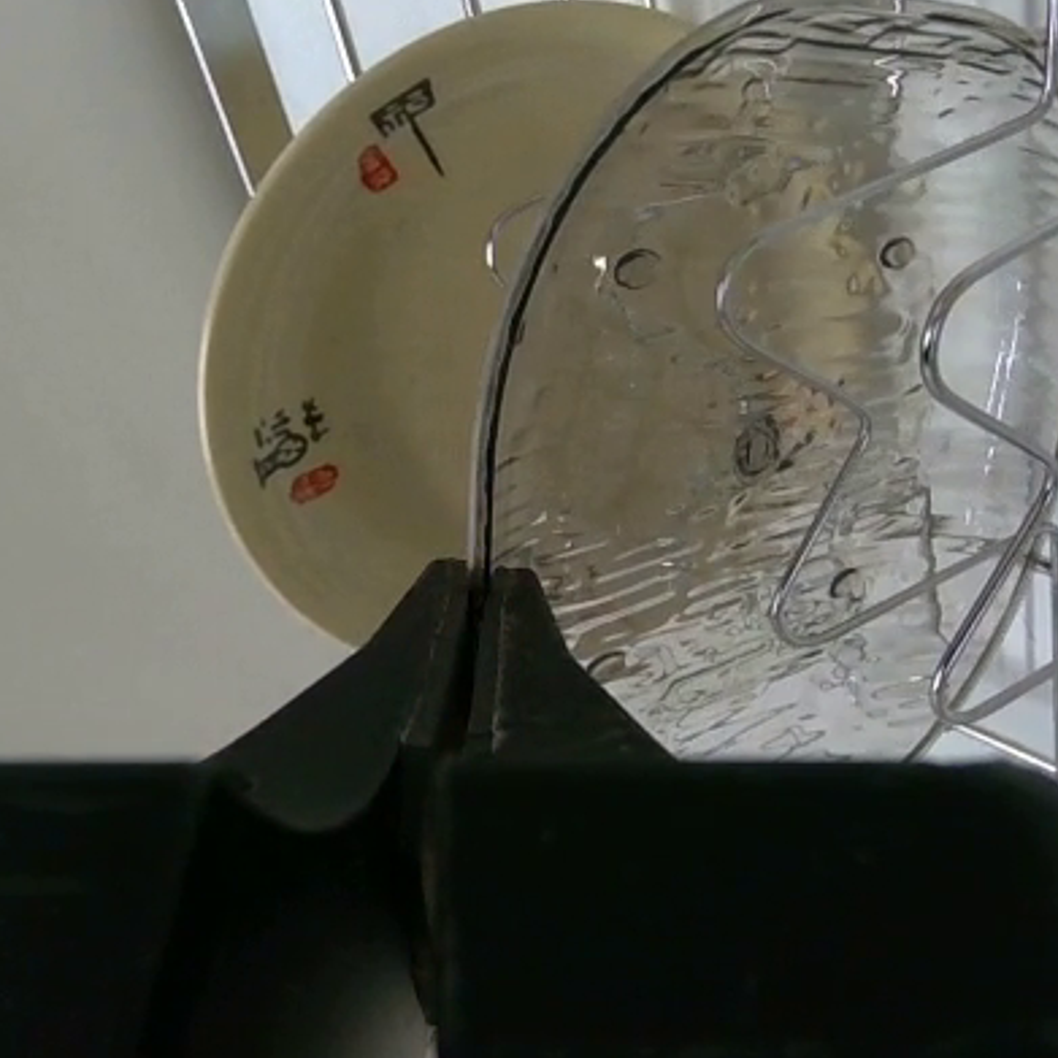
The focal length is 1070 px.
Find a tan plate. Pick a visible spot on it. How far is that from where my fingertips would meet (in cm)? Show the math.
Where the fingertips would meet: at (482, 590), depth ≈ 14.9 cm
Tan plate: at (358, 299), depth ≈ 21.6 cm
Ahead = object depth − fingertip depth = 21.6 − 14.9 = 6.7 cm
Right of the fingertips ≈ -2.8 cm
Down from the fingertips ≈ -5.1 cm
Distance = √(ahead² + right² + down²) = √(6.7² + (-2.8)² + (-5.1)²) = 8.9 cm
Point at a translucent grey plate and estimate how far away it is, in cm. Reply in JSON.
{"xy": [664, 453], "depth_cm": 16.7}
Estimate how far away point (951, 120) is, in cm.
17.3
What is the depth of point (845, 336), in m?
0.18
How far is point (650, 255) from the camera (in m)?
0.15
